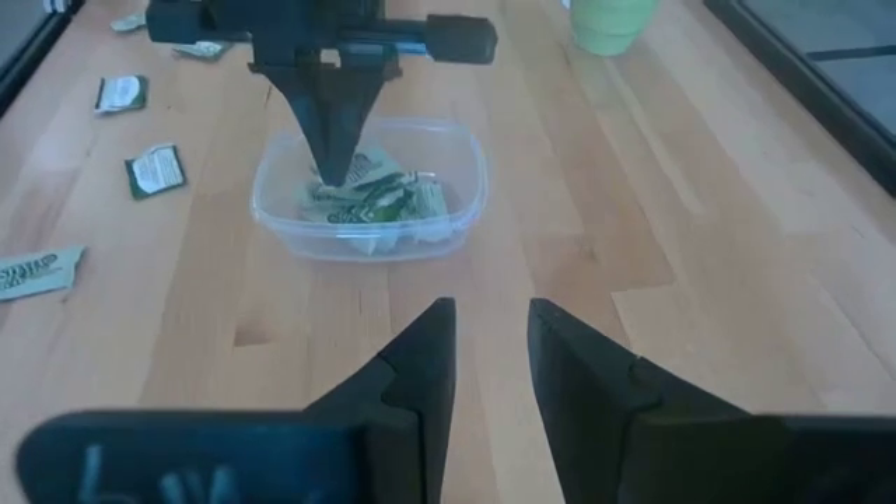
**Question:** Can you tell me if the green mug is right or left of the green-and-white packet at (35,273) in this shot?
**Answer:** right

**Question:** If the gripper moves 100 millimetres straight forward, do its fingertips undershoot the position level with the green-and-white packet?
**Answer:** Yep.

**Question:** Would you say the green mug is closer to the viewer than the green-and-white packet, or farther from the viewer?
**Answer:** farther

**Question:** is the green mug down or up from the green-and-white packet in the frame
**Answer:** up

